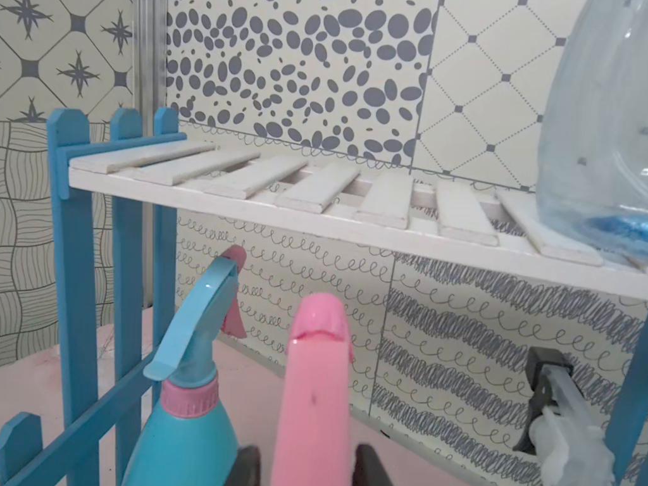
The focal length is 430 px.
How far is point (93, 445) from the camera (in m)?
0.233
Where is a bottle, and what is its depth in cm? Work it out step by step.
Pixel: (183, 457)
Edges: (146, 425), (237, 443)
Span in the image = √((237 - 146)² + (443 - 425)²) = 93 px
Actual span ≈ 5.1 cm
Distance from the camera = focal length · actual span / span in the image = 430 · 5.1 / 93 = 23.6 cm
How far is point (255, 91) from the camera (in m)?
0.520
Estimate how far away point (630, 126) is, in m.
0.132
